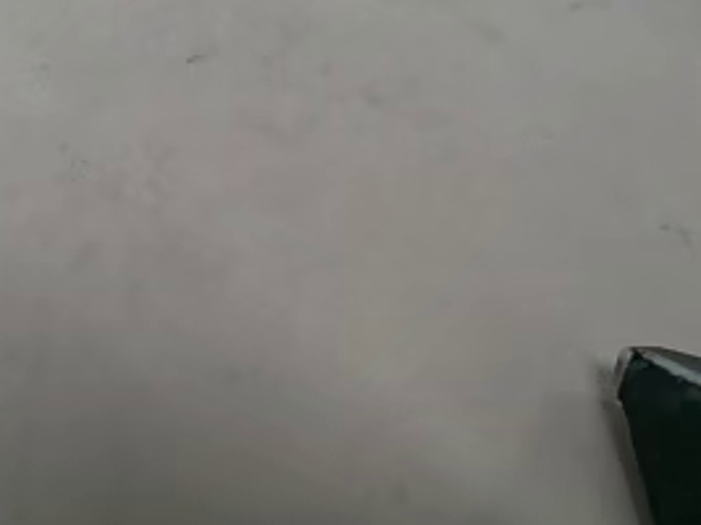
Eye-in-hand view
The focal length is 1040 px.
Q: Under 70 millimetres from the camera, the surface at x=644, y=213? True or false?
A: false
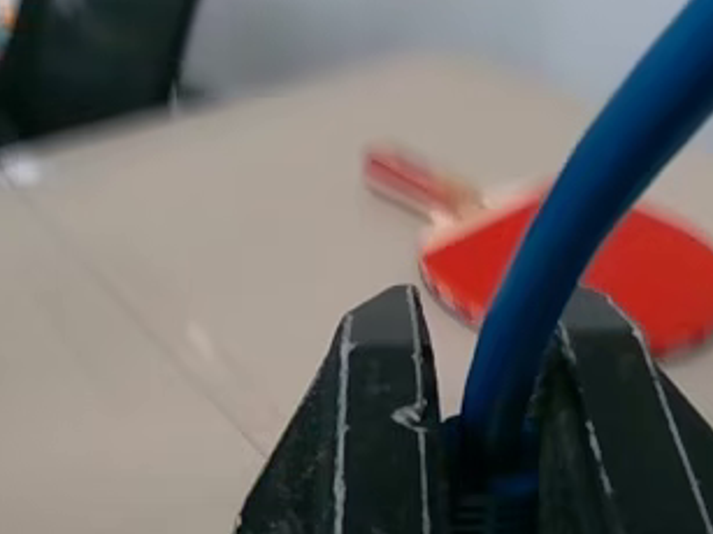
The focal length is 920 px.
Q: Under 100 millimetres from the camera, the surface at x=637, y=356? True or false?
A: true
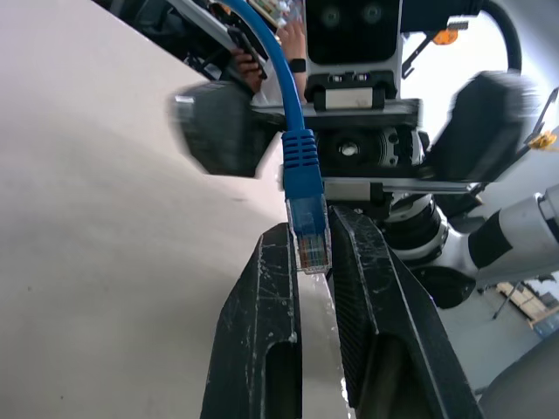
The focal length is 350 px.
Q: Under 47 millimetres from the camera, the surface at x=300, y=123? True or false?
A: false
